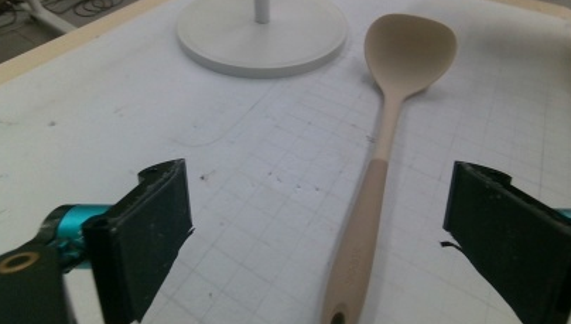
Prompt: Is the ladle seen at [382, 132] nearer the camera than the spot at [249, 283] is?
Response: no

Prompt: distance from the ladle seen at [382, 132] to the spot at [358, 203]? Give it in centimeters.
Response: 8.3 centimeters

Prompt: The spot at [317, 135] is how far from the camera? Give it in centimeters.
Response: 27.5 centimeters

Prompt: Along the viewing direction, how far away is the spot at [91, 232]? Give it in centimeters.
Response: 6.1 centimeters

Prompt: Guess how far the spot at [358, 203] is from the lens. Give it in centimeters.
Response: 21.7 centimeters

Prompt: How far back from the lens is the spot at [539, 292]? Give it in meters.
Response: 0.065 meters

